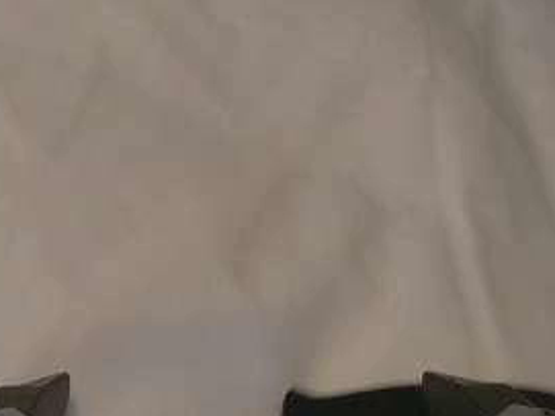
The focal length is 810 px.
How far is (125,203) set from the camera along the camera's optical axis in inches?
11.65

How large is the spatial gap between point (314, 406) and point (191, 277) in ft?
0.201

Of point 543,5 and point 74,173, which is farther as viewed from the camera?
point 543,5

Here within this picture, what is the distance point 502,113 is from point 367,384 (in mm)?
302

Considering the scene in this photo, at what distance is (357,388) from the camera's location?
27.7 centimetres

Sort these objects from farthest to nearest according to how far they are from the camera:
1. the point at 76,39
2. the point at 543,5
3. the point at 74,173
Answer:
1. the point at 543,5
2. the point at 76,39
3. the point at 74,173

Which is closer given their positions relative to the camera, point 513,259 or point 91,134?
point 91,134

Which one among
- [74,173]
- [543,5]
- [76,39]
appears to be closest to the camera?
[74,173]

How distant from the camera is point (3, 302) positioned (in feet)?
0.778

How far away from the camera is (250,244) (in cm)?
31.3

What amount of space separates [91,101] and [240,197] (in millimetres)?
76

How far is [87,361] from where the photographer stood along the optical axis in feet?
0.776

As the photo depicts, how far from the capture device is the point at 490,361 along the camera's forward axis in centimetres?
30.9

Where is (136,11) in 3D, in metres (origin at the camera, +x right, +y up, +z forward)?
(-0.076, 0.105, 0.429)

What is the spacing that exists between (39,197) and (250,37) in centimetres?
21.6

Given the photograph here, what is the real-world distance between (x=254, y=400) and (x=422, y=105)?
0.265 metres

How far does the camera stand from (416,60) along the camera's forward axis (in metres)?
0.521

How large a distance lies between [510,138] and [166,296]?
0.302 metres

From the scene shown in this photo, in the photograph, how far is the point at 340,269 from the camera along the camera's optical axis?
0.324 meters

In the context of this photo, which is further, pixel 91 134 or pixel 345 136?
pixel 345 136

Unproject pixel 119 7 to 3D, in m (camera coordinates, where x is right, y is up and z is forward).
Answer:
(-0.084, 0.106, 0.422)

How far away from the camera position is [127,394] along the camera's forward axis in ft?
0.771

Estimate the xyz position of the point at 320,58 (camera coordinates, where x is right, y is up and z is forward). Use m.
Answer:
(0.024, 0.087, 0.473)
